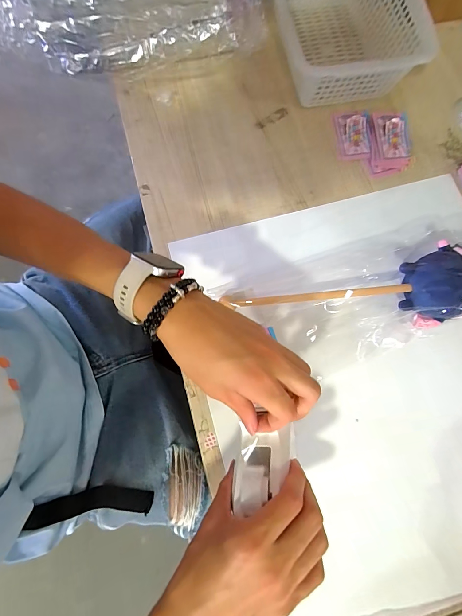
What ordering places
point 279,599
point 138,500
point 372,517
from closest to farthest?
point 279,599
point 372,517
point 138,500

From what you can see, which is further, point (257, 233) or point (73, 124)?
point (73, 124)

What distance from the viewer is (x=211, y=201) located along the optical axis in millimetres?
446

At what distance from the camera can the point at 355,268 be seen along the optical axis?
0.426m

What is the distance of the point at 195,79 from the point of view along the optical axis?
0.490 metres

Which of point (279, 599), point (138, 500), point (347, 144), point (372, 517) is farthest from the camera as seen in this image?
point (347, 144)

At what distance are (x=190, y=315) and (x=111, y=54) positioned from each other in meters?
0.469

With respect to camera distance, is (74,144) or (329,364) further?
(74,144)

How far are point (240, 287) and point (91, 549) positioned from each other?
1.121m

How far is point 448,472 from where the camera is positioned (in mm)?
370

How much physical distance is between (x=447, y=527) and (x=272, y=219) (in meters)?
0.438

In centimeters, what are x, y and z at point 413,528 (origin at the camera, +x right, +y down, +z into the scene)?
(21.3, 25.9, 36.3)

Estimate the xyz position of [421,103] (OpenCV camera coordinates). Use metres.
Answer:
(0.304, -0.328, 0.495)

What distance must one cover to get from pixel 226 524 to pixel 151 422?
22.5 centimetres

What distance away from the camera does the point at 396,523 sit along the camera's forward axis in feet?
1.190

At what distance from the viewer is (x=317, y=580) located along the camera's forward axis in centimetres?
25.5

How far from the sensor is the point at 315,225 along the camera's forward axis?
0.440m

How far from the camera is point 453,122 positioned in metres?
0.488

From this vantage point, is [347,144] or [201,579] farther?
[347,144]

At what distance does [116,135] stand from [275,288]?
4.038ft

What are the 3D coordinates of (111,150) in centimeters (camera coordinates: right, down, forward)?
(-49.9, -66.0, 129.4)

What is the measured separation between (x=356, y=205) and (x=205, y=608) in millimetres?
475

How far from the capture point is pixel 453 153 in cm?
47.6
